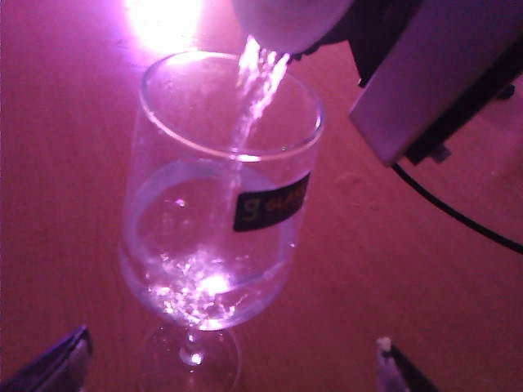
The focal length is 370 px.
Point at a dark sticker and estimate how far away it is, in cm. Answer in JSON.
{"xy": [264, 208], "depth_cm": 10.9}
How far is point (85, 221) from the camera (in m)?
0.334
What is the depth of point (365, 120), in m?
0.125
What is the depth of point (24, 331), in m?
0.263
